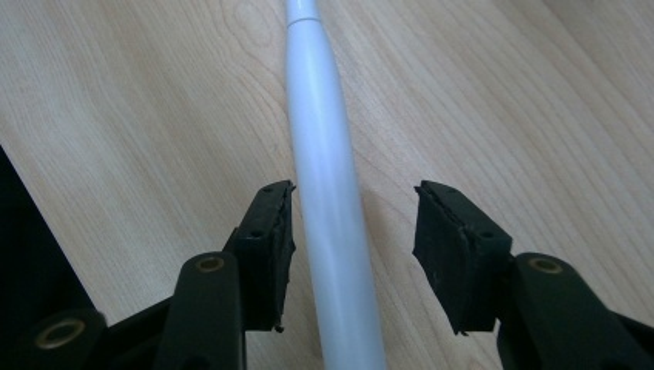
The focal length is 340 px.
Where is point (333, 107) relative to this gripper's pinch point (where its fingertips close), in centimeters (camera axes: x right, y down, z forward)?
(-0.6, -3.9, 2.6)

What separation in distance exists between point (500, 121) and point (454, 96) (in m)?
0.024

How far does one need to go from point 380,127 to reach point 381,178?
2.3 centimetres

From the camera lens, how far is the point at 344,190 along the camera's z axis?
0.437 ft

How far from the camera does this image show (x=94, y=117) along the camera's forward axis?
0.157 meters

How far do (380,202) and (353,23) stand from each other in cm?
8.5

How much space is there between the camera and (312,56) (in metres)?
0.139

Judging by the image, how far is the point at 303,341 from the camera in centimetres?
15.0

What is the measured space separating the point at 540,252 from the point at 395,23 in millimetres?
124

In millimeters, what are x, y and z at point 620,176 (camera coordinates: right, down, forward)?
(134, -4, 151)

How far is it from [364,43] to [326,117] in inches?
1.85

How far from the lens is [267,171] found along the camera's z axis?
0.509ft

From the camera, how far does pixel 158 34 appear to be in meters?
0.158

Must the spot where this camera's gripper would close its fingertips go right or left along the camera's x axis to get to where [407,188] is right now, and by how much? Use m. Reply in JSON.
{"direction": "right", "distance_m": 0.028}

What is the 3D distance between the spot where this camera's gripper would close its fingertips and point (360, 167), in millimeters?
45

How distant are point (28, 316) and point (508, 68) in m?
0.249

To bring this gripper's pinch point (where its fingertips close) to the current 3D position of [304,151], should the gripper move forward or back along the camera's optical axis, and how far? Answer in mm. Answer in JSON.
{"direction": "forward", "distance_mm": 24}

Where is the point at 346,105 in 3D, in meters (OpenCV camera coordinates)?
(0.009, -0.037, 0.155)

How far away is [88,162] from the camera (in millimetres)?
156

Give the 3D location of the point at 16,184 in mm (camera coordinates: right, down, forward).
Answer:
(-146, 0, 156)

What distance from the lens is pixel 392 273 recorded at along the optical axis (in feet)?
0.497

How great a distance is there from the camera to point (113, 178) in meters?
0.156
